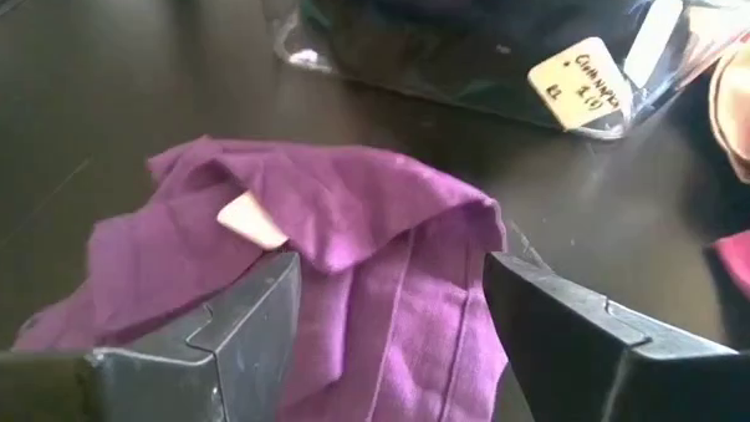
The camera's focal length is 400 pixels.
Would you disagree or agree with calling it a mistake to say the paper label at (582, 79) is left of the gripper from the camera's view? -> Agree.
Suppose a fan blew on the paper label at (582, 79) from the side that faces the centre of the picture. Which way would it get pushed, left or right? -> Right.
